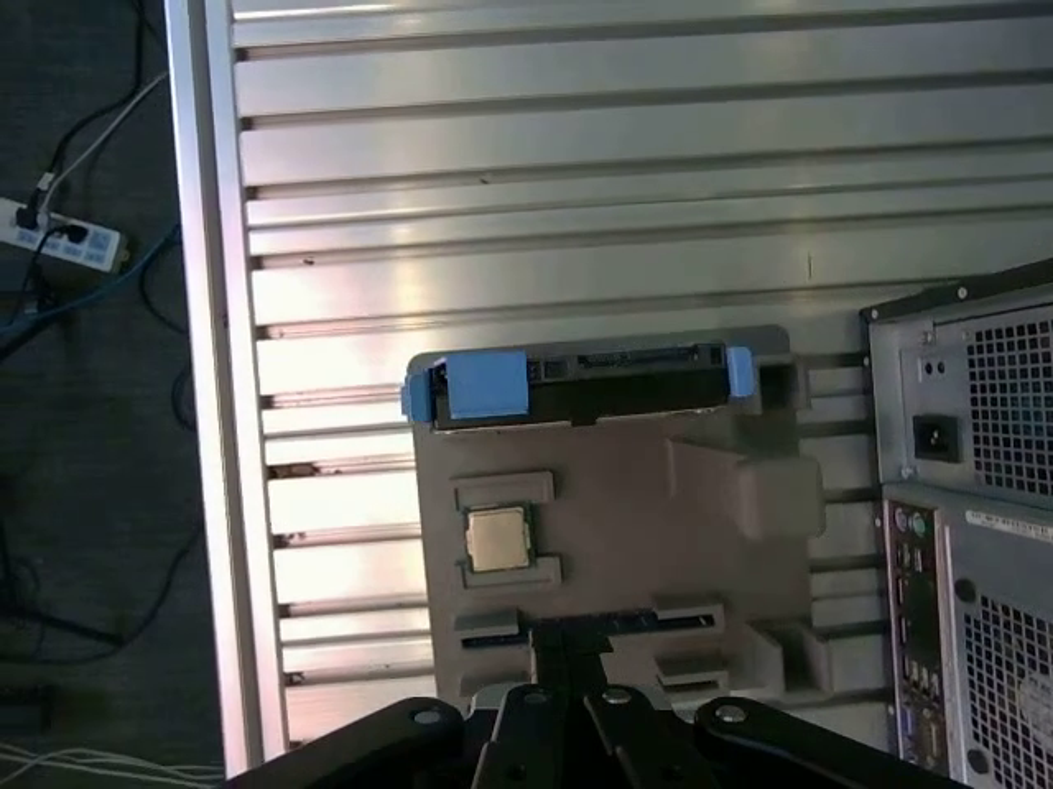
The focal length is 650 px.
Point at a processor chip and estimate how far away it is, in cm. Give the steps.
Position in the image: (499, 533)
Edges: (495, 508), (501, 569)
Span in pixels = √((501 − 495)² + (569 − 508)²) = 61 px
True span ≈ 3.3 cm
Distance = focal length × true span / span in pixels = 650 × 3.3 / 61 = 35.2 cm
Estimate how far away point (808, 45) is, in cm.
37.6
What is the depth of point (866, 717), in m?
0.379
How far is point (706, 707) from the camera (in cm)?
11.0
